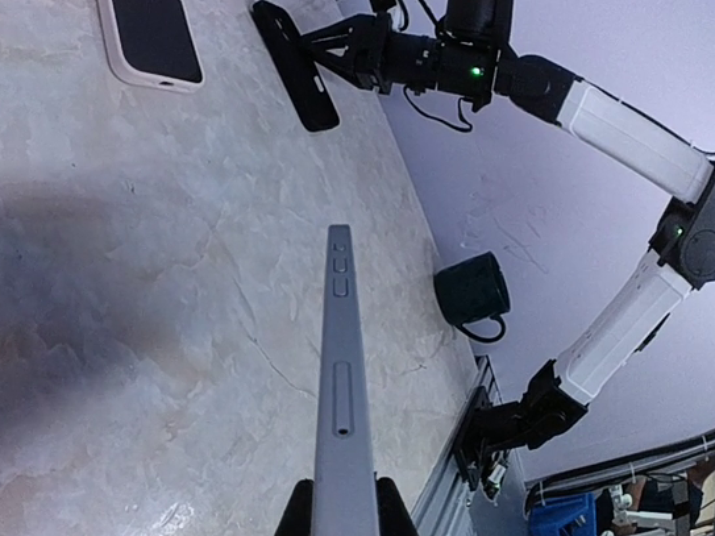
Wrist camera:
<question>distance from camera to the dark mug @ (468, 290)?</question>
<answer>That's 61.8 centimetres.</answer>
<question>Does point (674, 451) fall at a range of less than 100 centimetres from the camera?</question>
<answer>yes</answer>
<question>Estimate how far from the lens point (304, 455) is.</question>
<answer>27.7 centimetres, roughly.</answer>
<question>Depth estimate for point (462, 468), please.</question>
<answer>50.5 centimetres.</answer>
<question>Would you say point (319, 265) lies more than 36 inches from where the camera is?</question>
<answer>no</answer>
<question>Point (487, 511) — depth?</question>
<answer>About 54.9 centimetres from the camera.</answer>
